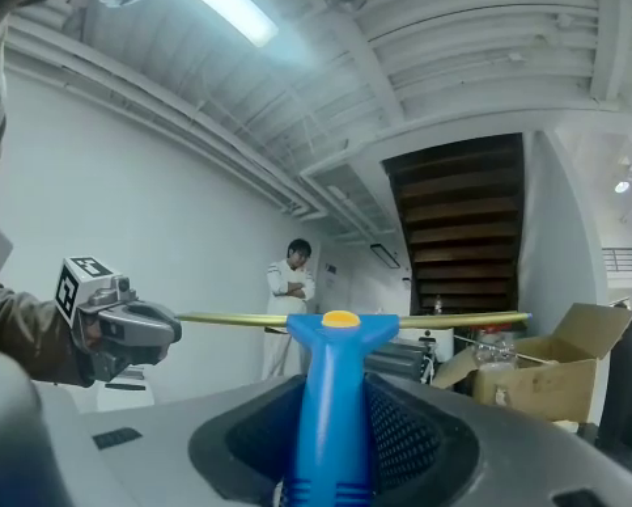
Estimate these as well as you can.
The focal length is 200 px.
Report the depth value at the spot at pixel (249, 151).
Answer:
Approximately 5.6 ft
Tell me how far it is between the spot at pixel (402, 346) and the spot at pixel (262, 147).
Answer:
Approximately 7.4 ft
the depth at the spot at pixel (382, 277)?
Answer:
Approximately 15.8 ft
